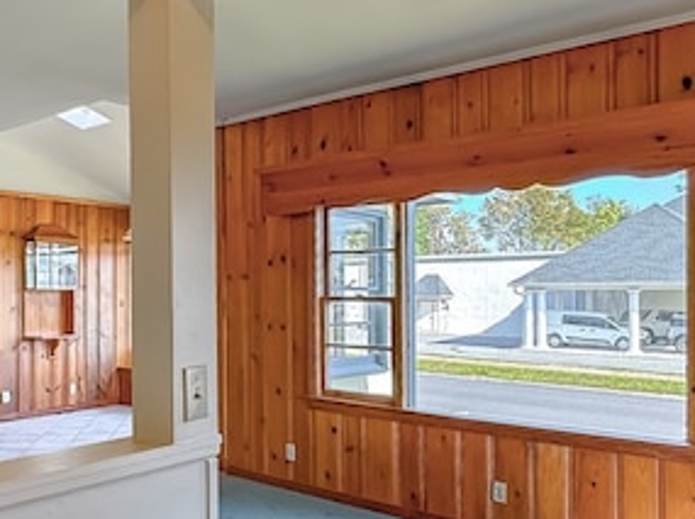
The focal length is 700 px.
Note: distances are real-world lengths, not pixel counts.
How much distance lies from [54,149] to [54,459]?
628 centimetres

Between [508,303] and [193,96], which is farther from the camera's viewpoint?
[508,303]

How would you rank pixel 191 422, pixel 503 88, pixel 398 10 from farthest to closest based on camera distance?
pixel 503 88 > pixel 398 10 > pixel 191 422

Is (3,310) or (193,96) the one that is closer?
(193,96)

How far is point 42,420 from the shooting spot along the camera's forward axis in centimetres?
671

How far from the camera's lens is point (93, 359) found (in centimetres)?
758

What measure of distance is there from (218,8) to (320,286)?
2.09 m

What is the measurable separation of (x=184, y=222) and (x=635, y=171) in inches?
105

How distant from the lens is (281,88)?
4.37m

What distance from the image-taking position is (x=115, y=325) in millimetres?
7808

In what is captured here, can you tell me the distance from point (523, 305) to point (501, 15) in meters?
1.58

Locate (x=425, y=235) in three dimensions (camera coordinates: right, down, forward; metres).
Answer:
(0.43, -0.15, 4.43)

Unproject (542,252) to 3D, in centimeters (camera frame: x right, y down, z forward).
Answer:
(100, -4, 412)

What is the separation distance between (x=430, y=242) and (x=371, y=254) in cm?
37

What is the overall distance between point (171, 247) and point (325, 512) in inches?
124

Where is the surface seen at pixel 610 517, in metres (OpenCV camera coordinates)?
(1.20, 1.23, 3.67)

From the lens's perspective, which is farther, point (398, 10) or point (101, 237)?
point (101, 237)

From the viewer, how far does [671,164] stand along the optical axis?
3.50 meters

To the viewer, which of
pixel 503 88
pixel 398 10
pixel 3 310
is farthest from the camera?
pixel 3 310

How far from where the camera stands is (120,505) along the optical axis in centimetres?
138

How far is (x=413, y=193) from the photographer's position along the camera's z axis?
163 inches

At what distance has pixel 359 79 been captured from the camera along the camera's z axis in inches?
167

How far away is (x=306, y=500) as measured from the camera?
4.44m
